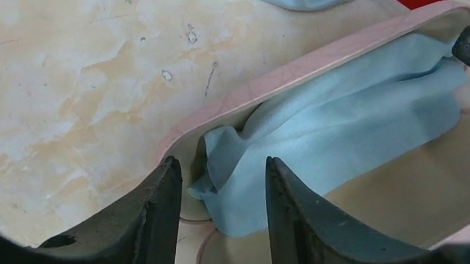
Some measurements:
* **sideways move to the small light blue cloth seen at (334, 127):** right by 2.0 inches
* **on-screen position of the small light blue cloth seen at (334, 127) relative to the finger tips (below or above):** above
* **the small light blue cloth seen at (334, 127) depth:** 7.2 inches
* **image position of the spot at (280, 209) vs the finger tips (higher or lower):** lower
